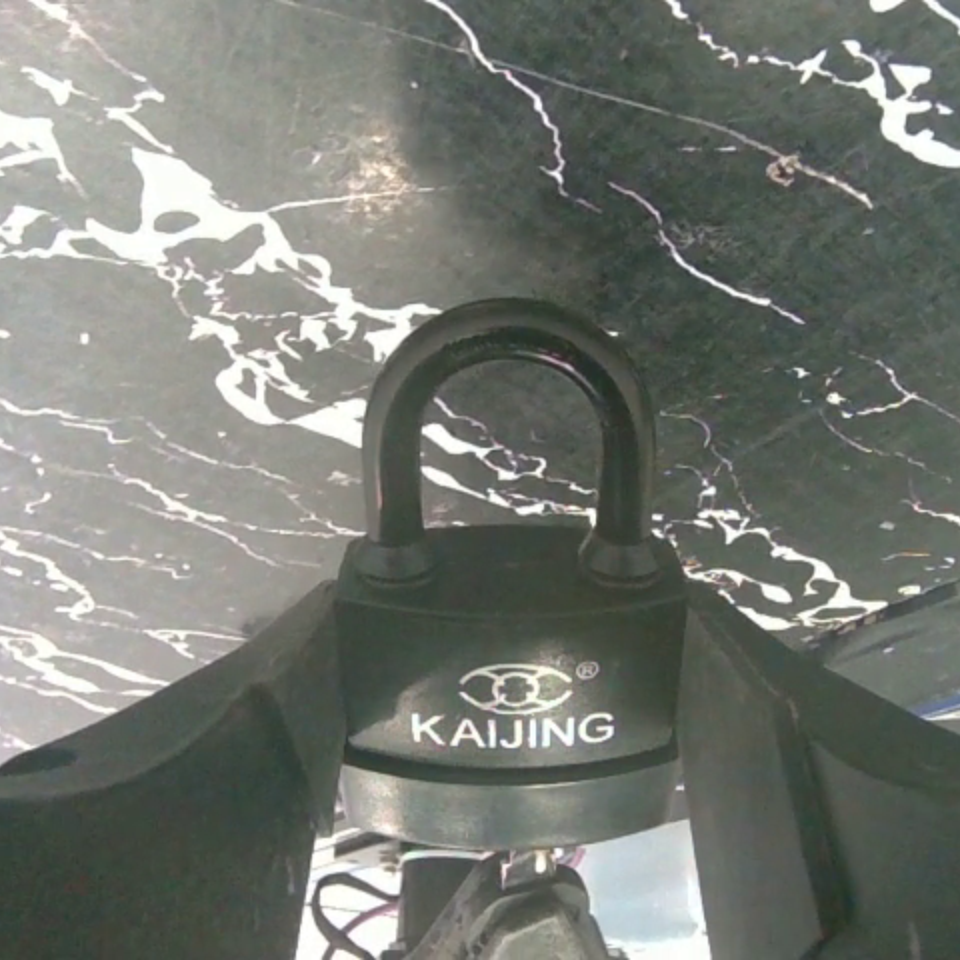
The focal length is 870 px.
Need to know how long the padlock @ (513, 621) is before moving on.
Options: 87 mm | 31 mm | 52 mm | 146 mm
87 mm
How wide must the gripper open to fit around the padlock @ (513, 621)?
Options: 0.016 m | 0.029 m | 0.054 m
0.054 m
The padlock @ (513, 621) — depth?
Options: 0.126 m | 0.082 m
0.126 m
